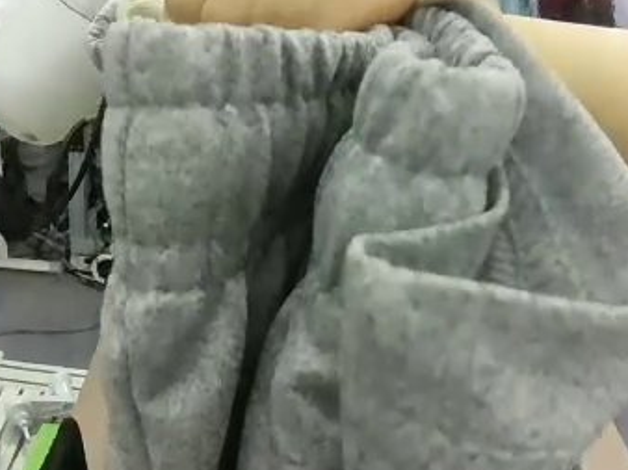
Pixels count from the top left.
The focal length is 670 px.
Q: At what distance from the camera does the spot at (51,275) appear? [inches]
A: around 98.3 inches
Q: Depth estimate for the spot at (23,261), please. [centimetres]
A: around 251.0 centimetres
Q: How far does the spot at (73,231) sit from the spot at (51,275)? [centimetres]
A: around 22.0 centimetres
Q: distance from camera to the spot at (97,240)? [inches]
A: around 95.9 inches
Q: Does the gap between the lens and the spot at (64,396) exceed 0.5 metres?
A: yes
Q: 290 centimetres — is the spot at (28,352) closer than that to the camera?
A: yes
